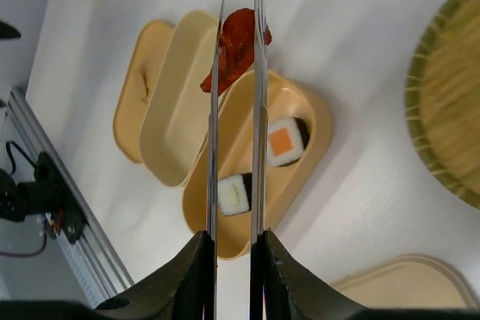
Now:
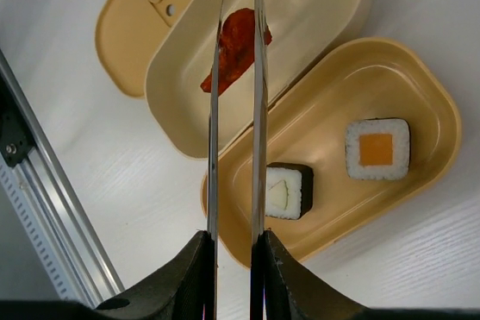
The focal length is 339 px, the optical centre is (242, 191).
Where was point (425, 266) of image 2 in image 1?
[351, 223]
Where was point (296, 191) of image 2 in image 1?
[242, 189]
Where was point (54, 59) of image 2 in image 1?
[93, 156]
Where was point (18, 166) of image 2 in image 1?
[77, 242]
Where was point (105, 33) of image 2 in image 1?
[119, 127]
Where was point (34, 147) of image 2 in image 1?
[87, 224]
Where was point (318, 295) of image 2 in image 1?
on the gripper
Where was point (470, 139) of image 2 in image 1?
[344, 117]
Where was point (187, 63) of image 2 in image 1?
[167, 128]
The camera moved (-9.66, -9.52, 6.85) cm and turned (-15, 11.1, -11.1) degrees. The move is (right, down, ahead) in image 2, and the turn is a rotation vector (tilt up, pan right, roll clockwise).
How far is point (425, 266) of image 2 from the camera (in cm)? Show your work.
Same point in image 1: (351, 223)
Lens distortion: small
Corrected for the turn = (351, 223) rotated by (15, -11.1, 11.1) degrees = (283, 148)
Shift in x = 283 - 425 = -142 px
Pixels from centre = 283 - 242 = 41 px
Depth = (focal length * move right - pixels from centre * move ahead) / shift = (339 * (-9.66) - 41 * 6.85) / (-142) = (-3274.74 - 280.85) / (-142) = -3555.59 / (-142) = 25.0 cm
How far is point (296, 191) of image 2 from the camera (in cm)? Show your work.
Same point in image 1: (242, 189)
Lens distortion: small
Corrected for the turn = (242, 189) rotated by (15, -11.1, 11.1) degrees = (184, 91)
Shift in x = 184 - 296 = -112 px
Pixels from centre = 184 - 242 = -58 px
Depth = (focal length * move right - pixels from centre * move ahead) / shift = (339 * (-9.66) - (-58) * 6.85) / (-112) = (-3274.74 - (-397.3)) / (-112) = -2877.44 / (-112) = 25.7 cm
